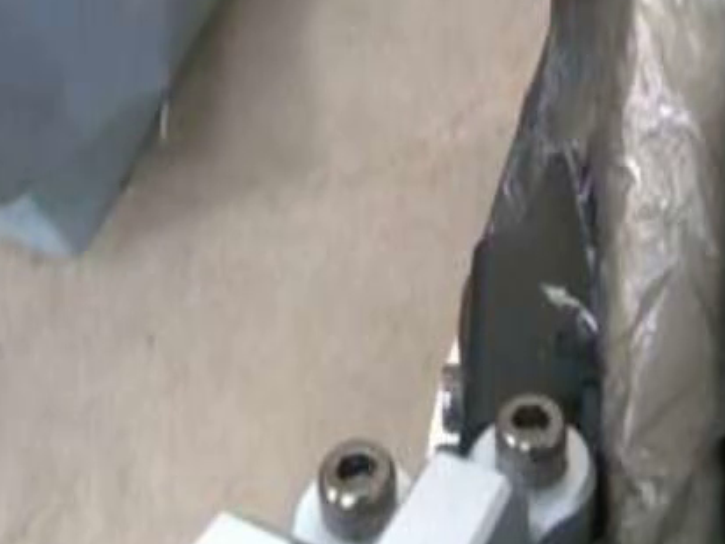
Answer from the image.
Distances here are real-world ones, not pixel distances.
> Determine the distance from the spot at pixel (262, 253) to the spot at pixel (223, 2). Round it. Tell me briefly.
~19 cm
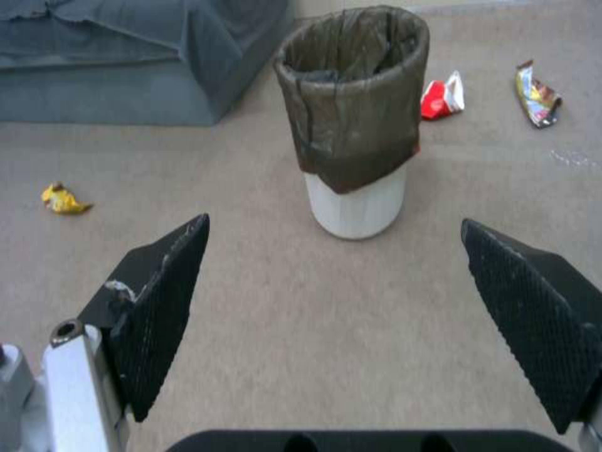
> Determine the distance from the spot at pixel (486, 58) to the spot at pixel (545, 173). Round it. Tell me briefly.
~46 cm
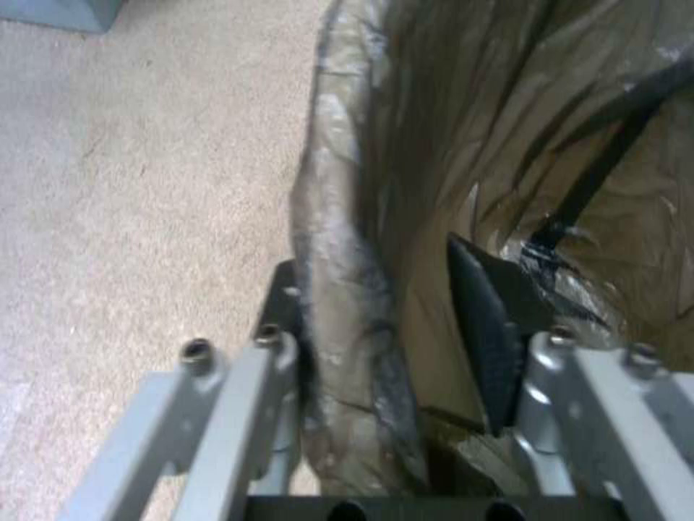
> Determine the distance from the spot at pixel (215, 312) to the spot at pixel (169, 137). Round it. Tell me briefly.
~18 cm
